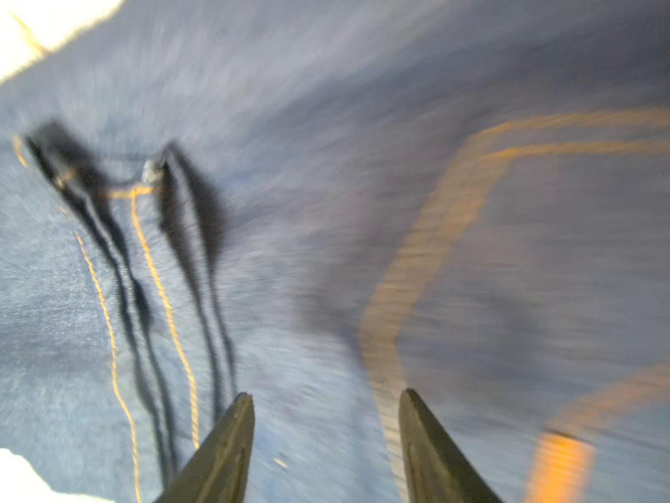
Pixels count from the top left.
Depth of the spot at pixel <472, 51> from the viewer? 9.2 centimeters
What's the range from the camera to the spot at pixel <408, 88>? 9.8 centimeters
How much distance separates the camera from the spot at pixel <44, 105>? 13.6 centimeters
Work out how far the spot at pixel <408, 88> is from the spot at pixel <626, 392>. 12.3 centimeters
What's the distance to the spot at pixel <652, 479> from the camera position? 10.5 centimeters
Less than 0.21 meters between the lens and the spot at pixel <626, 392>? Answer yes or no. Yes
